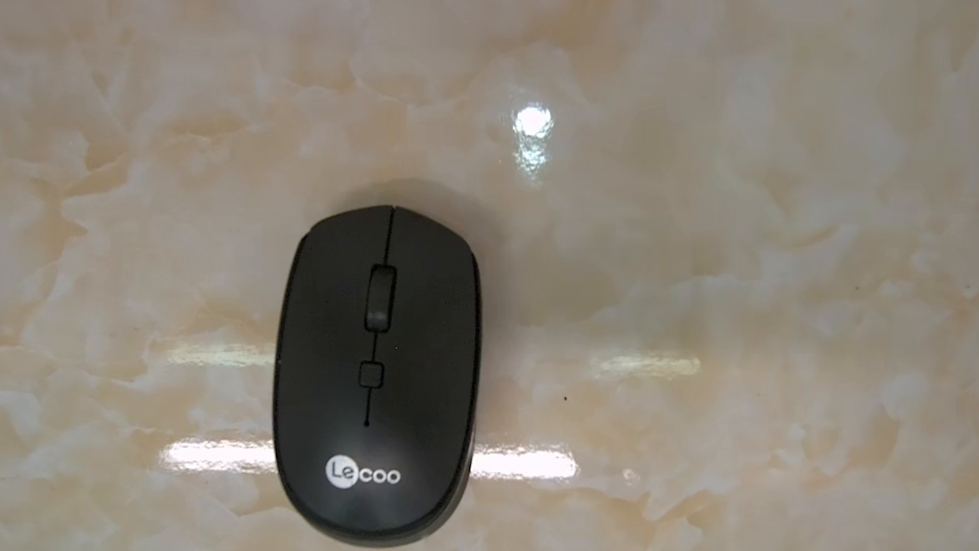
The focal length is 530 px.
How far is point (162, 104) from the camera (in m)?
0.154
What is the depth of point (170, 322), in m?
0.168
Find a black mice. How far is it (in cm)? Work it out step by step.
Pixel: (380, 326)
Edge pixels: (275, 367), (477, 383)
Size in pixels = √((477 − 275)² + (383 − 367)²) = 203 px
True size ≈ 5.7 cm
Depth = focal length × true size / size in pixels = 530 × 5.7 / 203 = 14.9 cm
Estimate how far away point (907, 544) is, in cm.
18.6
